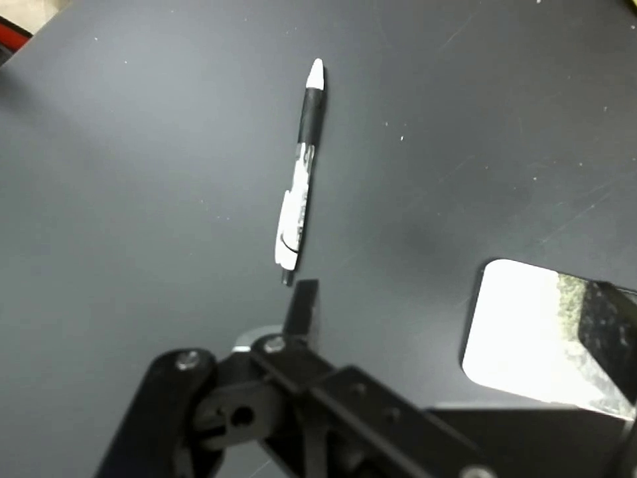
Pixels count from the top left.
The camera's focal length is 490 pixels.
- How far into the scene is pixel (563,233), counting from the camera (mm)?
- around 284mm
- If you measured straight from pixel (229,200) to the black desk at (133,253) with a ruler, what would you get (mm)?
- around 69mm
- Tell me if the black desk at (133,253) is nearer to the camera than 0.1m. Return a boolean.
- false
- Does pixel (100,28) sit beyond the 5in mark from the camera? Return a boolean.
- true
